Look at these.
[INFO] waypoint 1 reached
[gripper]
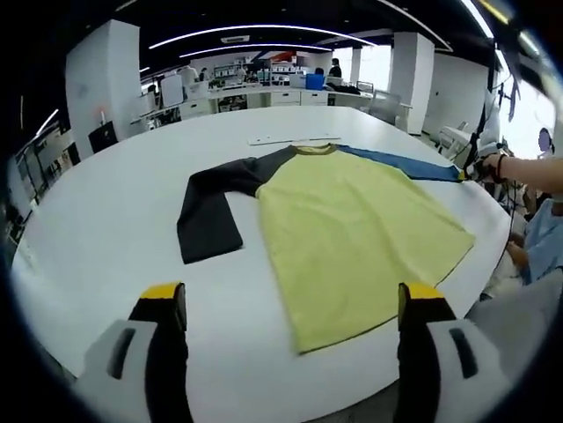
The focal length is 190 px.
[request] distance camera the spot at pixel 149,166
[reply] 43.3 cm
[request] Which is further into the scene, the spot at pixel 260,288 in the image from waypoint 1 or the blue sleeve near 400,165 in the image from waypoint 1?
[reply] The blue sleeve near 400,165 in the image from waypoint 1
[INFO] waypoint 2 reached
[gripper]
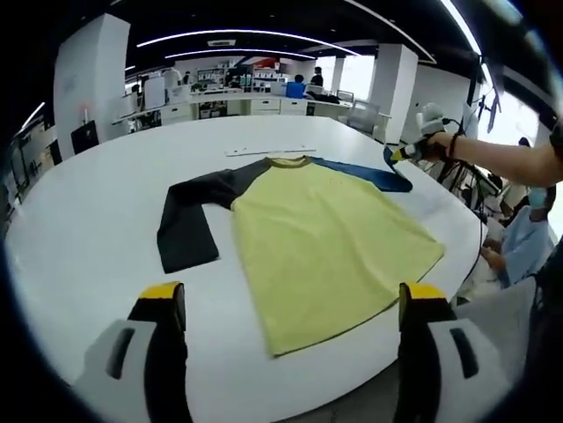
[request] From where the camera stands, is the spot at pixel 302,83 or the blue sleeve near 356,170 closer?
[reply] The blue sleeve near 356,170
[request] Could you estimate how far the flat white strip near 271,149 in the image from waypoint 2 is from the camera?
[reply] 55.9 cm
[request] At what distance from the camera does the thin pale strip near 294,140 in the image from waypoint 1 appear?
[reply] 52.9 cm
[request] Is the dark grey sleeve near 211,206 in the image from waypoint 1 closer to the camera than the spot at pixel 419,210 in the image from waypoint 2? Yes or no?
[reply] Yes
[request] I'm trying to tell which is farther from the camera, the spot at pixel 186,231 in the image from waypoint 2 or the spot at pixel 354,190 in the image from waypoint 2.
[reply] The spot at pixel 354,190 in the image from waypoint 2
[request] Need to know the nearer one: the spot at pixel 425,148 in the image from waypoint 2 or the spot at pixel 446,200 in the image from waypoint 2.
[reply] The spot at pixel 425,148 in the image from waypoint 2
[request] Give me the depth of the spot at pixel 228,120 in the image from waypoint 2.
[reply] 87.2 cm
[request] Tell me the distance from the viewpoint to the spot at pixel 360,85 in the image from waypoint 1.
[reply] 378.6 cm
